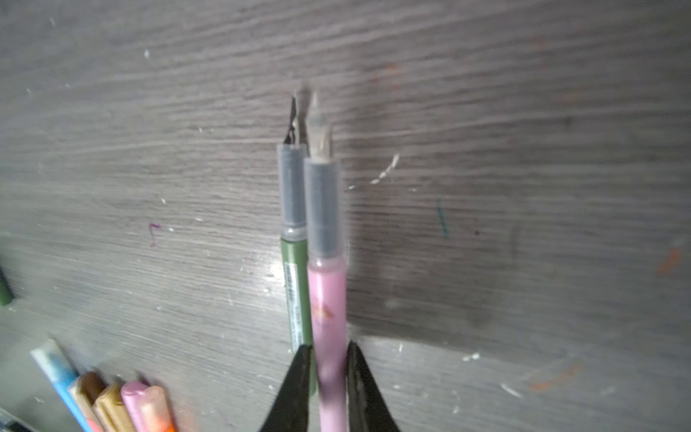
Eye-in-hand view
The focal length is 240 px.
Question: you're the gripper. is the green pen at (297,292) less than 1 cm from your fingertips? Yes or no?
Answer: no

